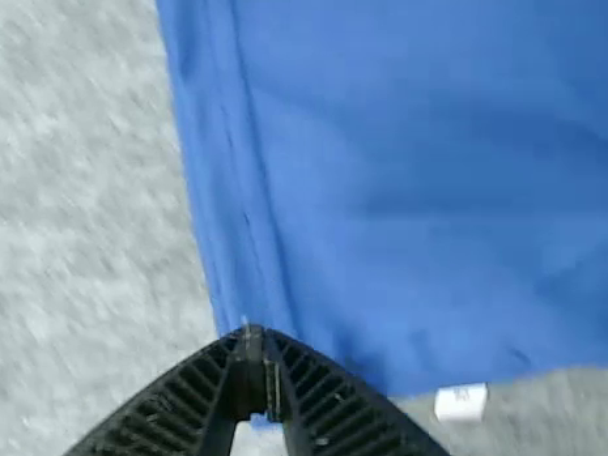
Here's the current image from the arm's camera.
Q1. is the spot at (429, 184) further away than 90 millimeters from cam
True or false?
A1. True.

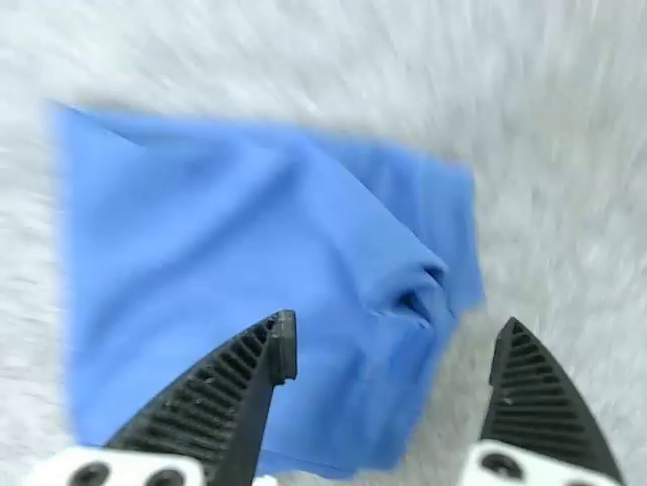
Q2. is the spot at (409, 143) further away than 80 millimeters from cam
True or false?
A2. True.

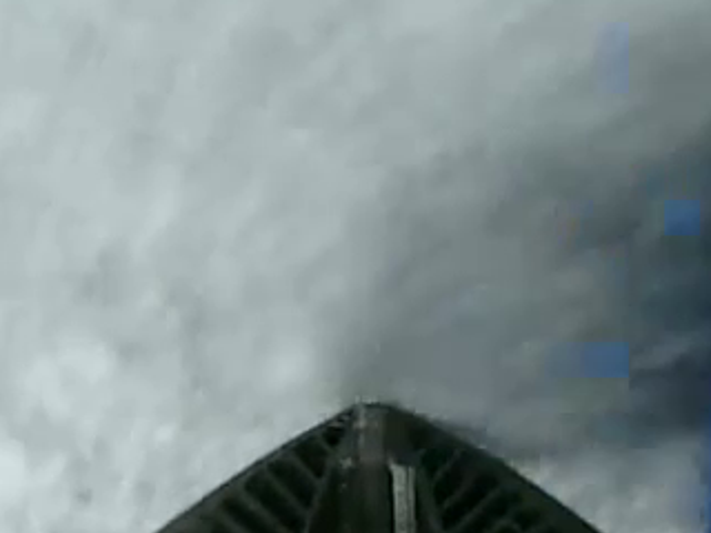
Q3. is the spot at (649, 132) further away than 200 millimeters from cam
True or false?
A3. False.

